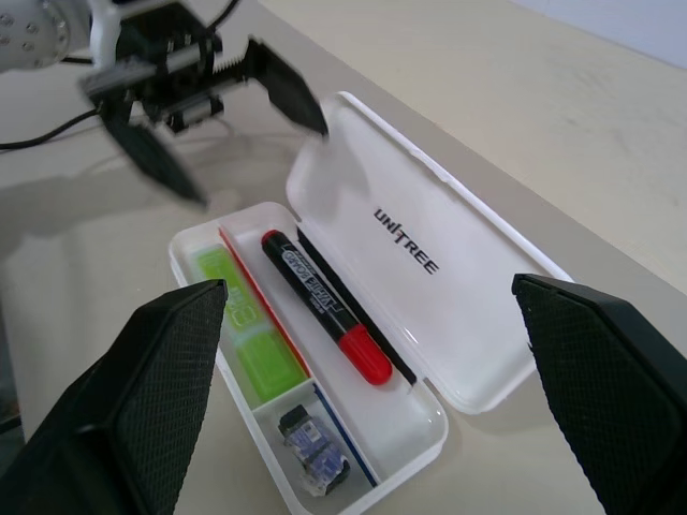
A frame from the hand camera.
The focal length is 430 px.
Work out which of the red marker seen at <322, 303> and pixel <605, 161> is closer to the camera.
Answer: the red marker seen at <322, 303>
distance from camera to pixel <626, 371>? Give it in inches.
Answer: 2.5 inches
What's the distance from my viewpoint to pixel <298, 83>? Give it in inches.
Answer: 10.3 inches
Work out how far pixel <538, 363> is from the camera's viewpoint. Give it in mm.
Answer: 93 millimetres
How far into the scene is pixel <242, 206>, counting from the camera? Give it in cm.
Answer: 33.4 centimetres
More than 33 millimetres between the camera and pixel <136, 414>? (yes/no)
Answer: yes
